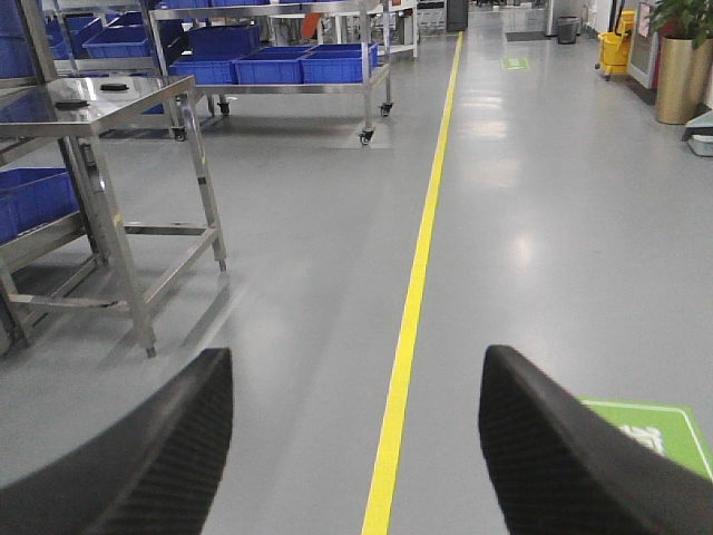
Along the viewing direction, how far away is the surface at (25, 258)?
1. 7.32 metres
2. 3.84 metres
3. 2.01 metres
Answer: 3. 2.01 metres
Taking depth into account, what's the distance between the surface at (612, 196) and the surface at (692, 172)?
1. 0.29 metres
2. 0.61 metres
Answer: 2. 0.61 metres
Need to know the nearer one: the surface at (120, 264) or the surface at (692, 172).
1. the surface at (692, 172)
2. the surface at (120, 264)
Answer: 2. the surface at (120, 264)
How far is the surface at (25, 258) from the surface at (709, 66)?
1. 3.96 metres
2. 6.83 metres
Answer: 1. 3.96 metres
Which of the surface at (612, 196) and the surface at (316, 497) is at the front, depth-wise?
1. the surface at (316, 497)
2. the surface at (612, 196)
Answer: 1. the surface at (316, 497)
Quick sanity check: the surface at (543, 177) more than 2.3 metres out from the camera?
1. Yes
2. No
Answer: 1. Yes
